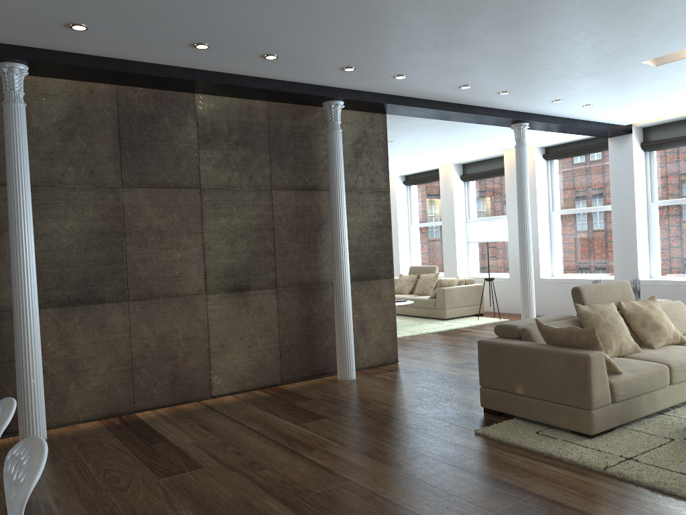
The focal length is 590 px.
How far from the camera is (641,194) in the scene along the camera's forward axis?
29.8 ft

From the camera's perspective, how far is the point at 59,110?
4.97 metres

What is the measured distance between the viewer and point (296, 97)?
19.4 feet

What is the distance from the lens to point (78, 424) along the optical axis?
500 centimetres

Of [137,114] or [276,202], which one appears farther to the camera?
[276,202]

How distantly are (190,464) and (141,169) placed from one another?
270 centimetres

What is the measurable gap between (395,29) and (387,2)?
509 millimetres

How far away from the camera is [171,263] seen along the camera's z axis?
17.9 feet

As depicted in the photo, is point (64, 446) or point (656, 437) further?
point (64, 446)

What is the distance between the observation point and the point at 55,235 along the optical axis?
494 cm

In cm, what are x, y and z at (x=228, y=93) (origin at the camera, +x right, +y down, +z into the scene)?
(-109, -156, 565)

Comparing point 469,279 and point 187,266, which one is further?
point 469,279

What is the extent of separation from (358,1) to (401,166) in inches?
329

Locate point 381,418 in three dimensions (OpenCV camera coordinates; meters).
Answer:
(0.31, 1.28, 4.75)

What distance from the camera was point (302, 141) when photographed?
6.27 m

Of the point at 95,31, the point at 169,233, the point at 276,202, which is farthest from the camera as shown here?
the point at 276,202

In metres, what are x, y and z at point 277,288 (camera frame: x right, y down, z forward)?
(-0.67, 0.31, 6.08)

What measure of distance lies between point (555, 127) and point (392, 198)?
5.89 metres

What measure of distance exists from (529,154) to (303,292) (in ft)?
20.1

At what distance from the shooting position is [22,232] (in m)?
4.53

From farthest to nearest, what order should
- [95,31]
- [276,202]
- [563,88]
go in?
[563,88]
[276,202]
[95,31]

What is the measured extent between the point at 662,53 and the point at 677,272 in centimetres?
452

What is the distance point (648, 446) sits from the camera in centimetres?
376
